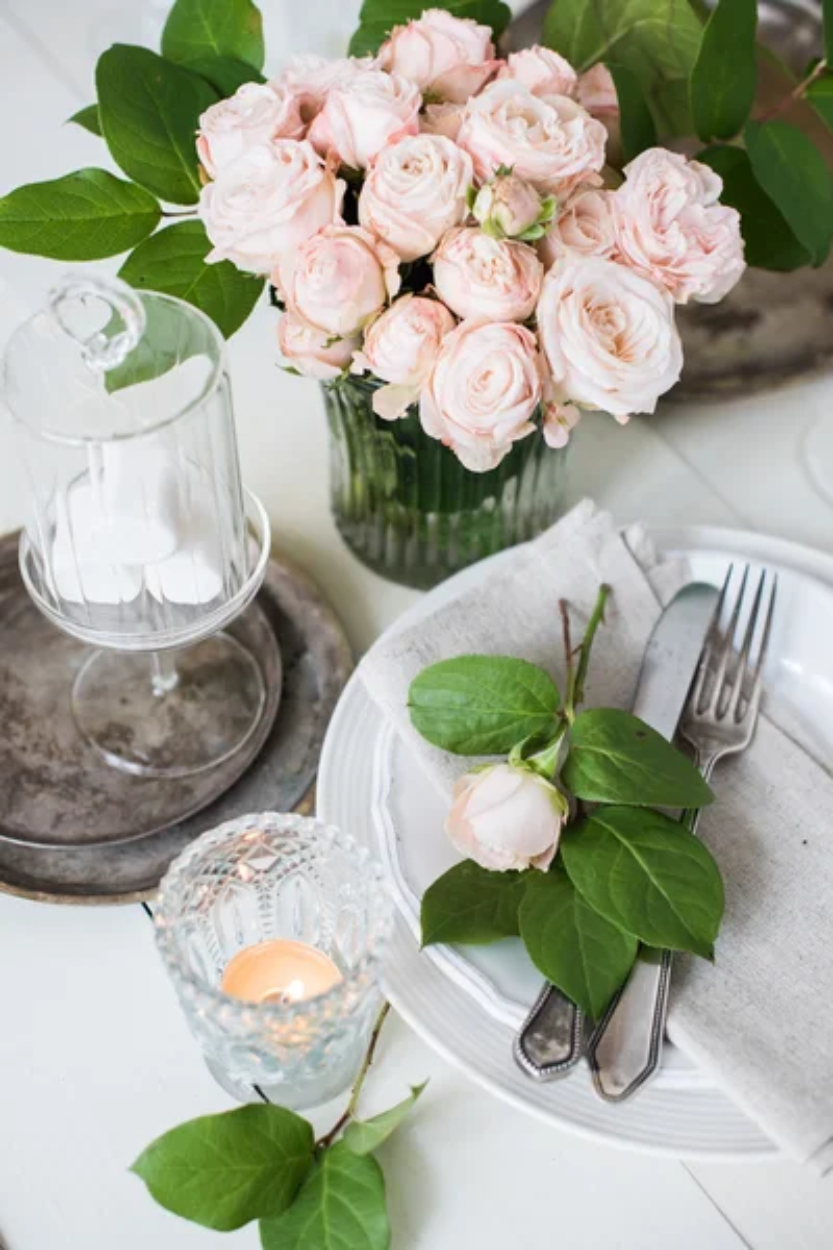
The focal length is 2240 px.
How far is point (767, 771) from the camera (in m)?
0.753
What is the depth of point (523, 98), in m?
0.696
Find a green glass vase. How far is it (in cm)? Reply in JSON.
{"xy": [430, 492], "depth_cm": 81.6}
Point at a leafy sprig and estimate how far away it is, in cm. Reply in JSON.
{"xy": [602, 836], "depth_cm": 69.8}
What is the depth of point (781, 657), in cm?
79.8
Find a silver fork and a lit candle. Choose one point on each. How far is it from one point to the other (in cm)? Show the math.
Silver fork: pixel (713, 742), depth ≈ 75.6 cm
Lit candle: pixel (280, 971), depth ≈ 72.8 cm
Difference in the image plane ≈ 16.2 cm
Depth difference = 75.6 − 72.8 = 2.8 cm
Distance = √(difference in the image plane² + depth difference²) = √(16.2² + 2.8²) = 16.4 cm
